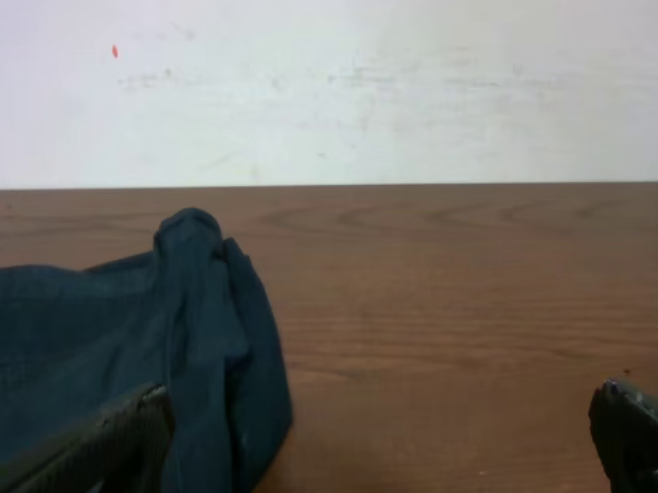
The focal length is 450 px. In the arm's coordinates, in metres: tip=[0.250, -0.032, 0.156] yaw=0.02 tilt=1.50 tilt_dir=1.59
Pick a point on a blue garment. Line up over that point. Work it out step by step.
Blue garment: pixel (62, 336)
Going straight down, the gripper lands: below the image
Error right in the image ~ -0.215 m
Error up in the image ~ 0.168 m
Image right, in the arm's axes = (cos(yaw), sin(yaw)) = (cos(0.02), sin(0.02)) = (1.000, 0.020)
Image up, in the arm's axes = (-sin(yaw), cos(yaw)) = (-0.020, 1.000)
Move = error right * image right + error up * image up = -0.215 * (1.000, 0.020) + 0.168 * (-0.020, 1.000) = (-0.218, 0.164) m
New position = tip + move = (0.250, -0.032) + (-0.218, 0.164) = (0.032, 0.132) m
Length of the move = sqrt((-0.218)**2 + 0.164**2) = 0.273 m
Lined up before the move (within 0.02 m)? 0.273 >= 0.02, so no
